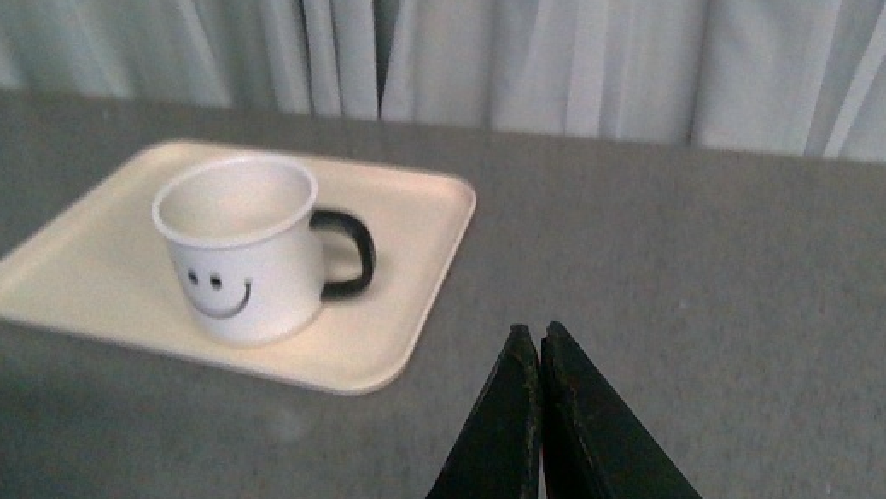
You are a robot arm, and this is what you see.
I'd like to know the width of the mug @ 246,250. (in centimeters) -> 9.9 cm
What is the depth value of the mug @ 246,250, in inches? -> 14.8 in
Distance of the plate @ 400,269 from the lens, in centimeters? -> 49.0 cm
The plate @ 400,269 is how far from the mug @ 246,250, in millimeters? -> 137 mm
